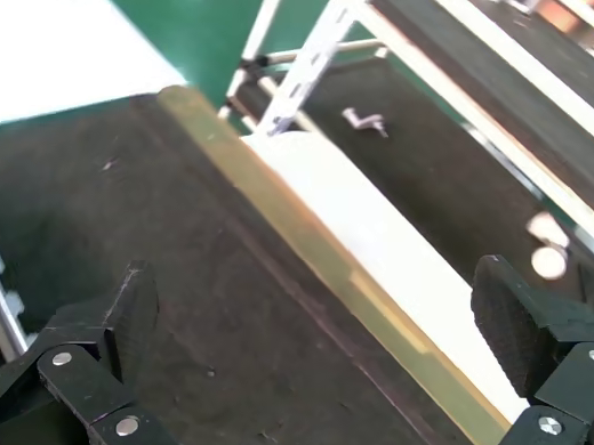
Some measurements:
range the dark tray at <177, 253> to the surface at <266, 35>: 91.1 cm
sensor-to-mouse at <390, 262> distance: not in this picture
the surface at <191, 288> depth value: 29.5 cm
